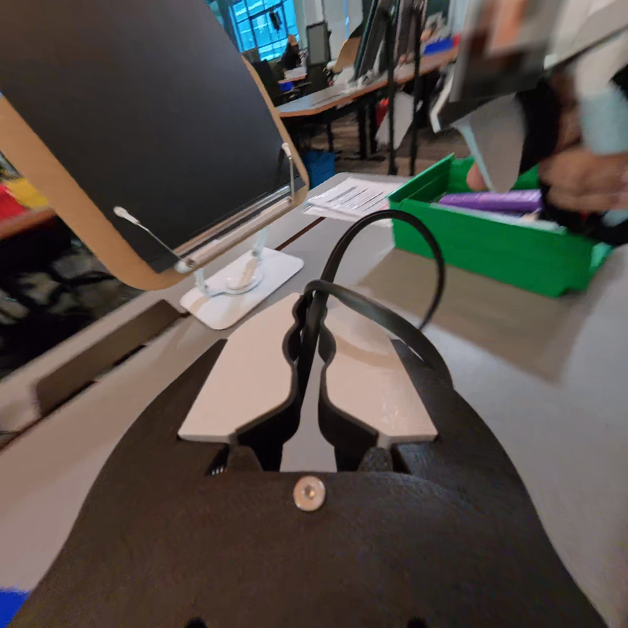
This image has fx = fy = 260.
Operator: What depth does the camera see the spot at pixel x=187, y=22 at?
Robot: about 35.5 centimeters
Operator: What depth does the camera see the spot at pixel x=154, y=181 at?
Robot: about 33.0 centimeters
Operator: What depth does the camera see the spot at pixel x=55, y=110 at?
Robot: about 28.2 centimeters
Operator: What depth does the camera see the spot at pixel x=413, y=234 at?
Robot: about 46.5 centimeters
Operator: What depth does the camera see the spot at pixel x=590, y=345 at?
Robot: about 30.3 centimeters
